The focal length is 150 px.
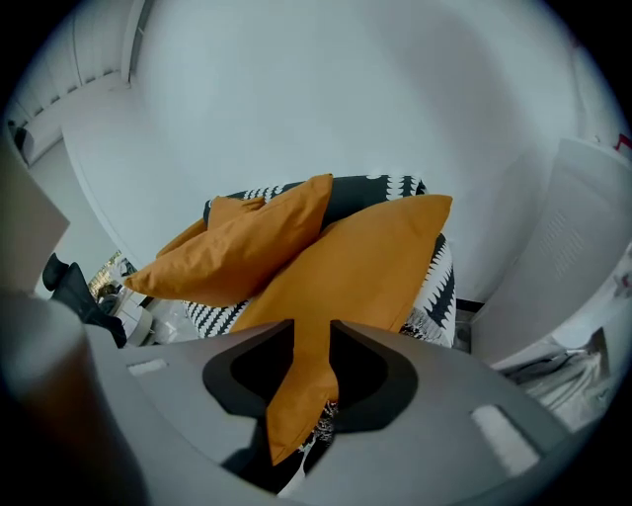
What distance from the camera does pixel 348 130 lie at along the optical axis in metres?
0.36

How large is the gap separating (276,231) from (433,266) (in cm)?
30.5

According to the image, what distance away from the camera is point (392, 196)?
0.38 metres

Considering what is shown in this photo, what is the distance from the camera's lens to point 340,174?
472 mm

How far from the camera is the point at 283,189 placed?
2.005 ft

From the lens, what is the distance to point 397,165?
359 mm

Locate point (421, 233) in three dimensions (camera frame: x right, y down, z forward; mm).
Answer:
(146, -22, 176)

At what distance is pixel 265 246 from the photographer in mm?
293

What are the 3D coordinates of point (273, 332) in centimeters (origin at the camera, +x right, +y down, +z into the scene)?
(-2.4, 4.9, 8.0)

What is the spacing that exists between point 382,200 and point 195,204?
6.251ft

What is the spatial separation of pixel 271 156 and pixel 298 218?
43.9cm

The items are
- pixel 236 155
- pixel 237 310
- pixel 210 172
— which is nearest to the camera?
pixel 237 310

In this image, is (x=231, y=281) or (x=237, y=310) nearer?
(x=231, y=281)

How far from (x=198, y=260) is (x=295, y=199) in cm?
23.0

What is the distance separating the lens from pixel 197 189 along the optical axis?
45.06 inches

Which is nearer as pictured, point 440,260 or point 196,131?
point 440,260

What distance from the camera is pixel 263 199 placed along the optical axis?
60.8 cm
